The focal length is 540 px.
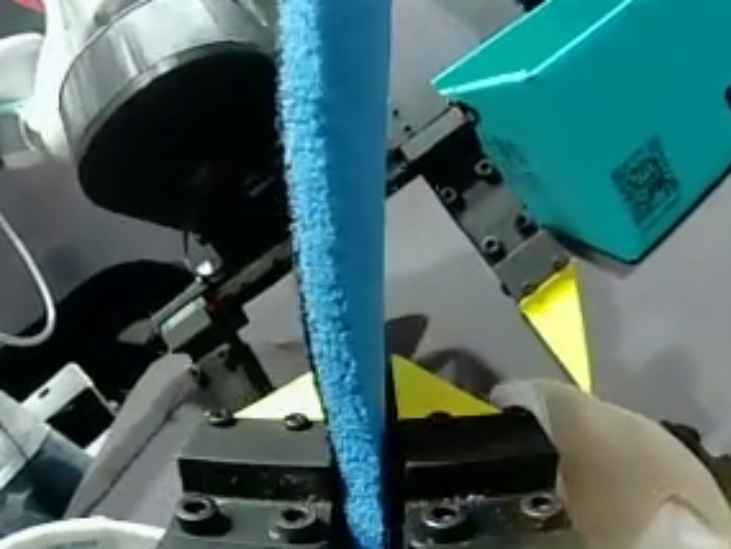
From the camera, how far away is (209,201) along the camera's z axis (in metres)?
0.169

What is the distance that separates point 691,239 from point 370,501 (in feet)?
0.969

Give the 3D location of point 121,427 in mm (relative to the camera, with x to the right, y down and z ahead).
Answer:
(-355, 240, 733)

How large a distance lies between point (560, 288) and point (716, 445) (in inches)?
4.42

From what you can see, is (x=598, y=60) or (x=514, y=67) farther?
(x=514, y=67)

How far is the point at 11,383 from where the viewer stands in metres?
2.318

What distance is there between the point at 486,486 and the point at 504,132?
33.2 centimetres

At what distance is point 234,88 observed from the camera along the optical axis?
0.426ft

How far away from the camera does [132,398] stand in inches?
32.64

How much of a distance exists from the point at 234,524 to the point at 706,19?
1.230 ft

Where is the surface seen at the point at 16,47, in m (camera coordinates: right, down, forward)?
(-0.426, -0.251, 0.517)

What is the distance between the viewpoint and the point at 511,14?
67.7cm

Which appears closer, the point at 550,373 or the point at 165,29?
the point at 165,29

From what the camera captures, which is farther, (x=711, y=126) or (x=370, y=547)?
(x=711, y=126)

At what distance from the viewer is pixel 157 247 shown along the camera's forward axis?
250.3 cm

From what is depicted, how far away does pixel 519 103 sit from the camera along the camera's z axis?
310 millimetres

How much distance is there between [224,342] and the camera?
0.620ft
